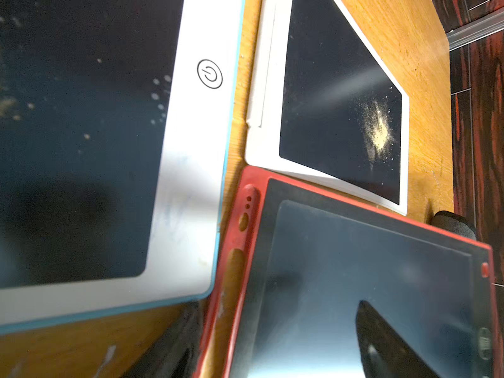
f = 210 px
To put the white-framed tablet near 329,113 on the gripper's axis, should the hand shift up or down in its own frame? up
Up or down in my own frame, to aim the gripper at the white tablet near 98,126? up
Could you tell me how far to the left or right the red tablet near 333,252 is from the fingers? 35 millimetres to the right
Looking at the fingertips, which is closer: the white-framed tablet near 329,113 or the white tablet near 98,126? the white tablet
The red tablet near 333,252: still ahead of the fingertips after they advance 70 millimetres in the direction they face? no
